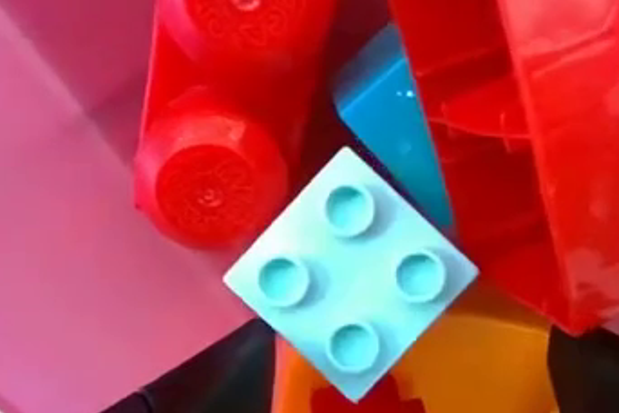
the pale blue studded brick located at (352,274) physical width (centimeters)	3.1
